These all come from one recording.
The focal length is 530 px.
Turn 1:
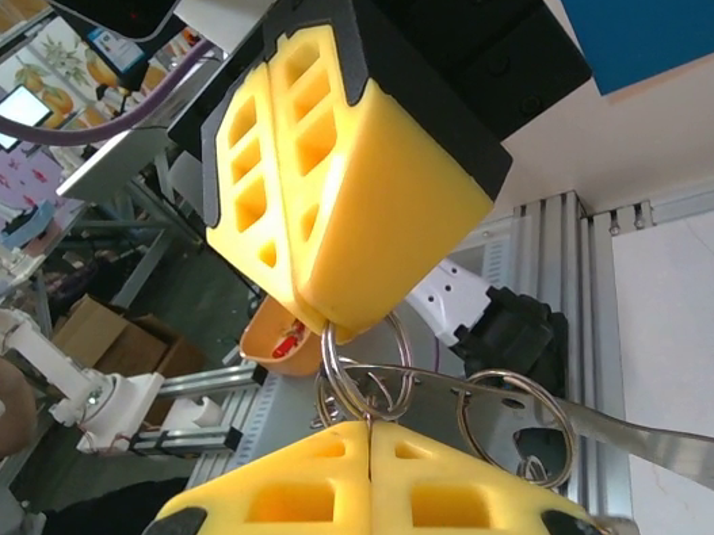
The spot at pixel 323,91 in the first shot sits 10.2 centimeters from the camera.
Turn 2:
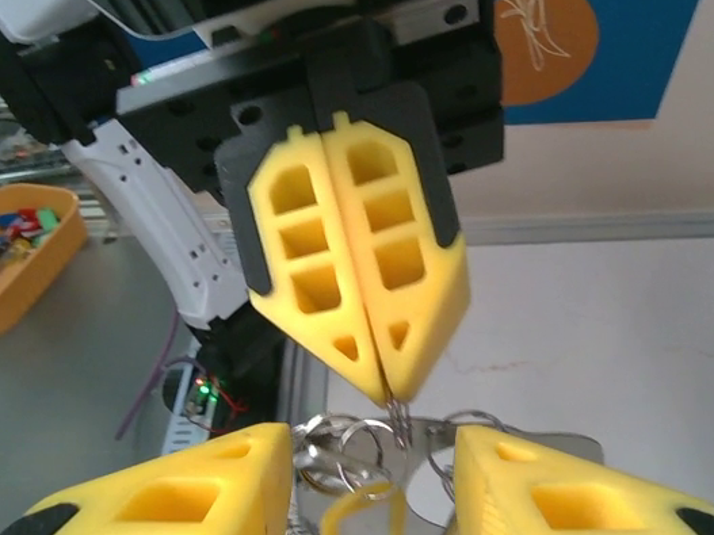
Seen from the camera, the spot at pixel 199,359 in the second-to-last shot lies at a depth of 276.1 centimeters.
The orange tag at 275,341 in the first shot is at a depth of 90.4 centimeters.
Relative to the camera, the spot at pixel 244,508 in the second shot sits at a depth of 6.5 centimeters.
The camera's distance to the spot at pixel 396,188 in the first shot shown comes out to 8.9 centimeters.
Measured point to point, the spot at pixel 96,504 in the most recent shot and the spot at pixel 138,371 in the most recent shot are 62.9 centimeters apart.
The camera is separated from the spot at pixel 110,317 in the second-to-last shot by 259.7 centimeters.
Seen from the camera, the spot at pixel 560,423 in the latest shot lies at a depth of 56.4 centimeters.
